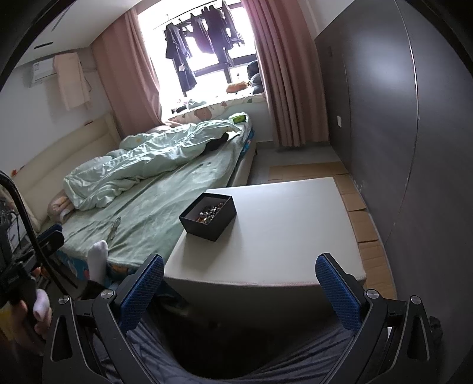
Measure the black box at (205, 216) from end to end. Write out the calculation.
Physical span: about 13.4 cm
Opposite edges: (192, 234), (223, 195)
Span in the image = sqrt((223 - 192)^2 + (234 - 195)^2) = 50 px
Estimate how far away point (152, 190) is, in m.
0.782
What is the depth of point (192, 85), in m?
2.007
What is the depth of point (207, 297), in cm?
38.8
